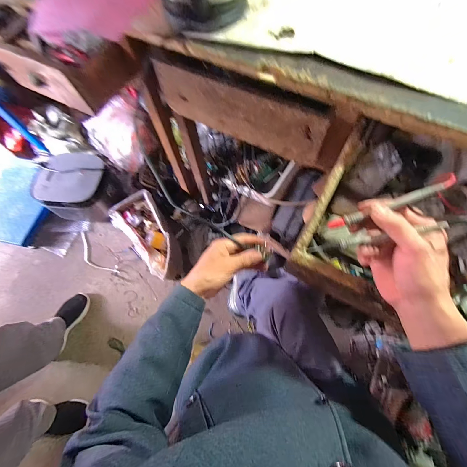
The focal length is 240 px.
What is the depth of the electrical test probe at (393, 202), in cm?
28.2
